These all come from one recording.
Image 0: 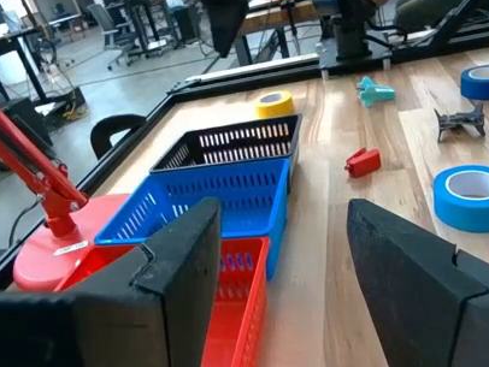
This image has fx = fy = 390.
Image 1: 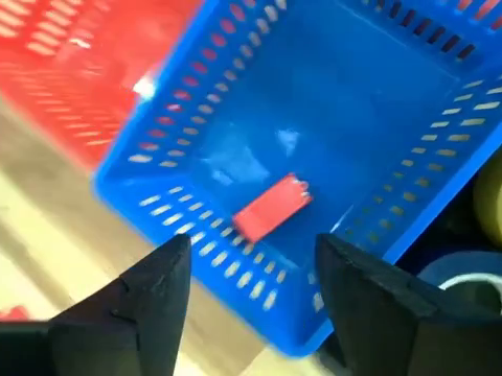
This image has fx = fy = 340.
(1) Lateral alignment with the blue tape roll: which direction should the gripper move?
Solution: Right
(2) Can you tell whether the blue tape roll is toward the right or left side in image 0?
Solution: Right
